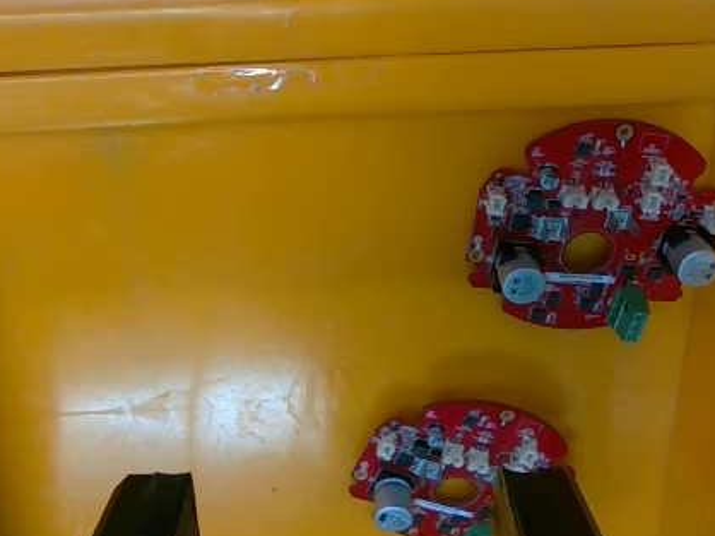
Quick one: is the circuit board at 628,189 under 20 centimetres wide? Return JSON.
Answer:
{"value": true}
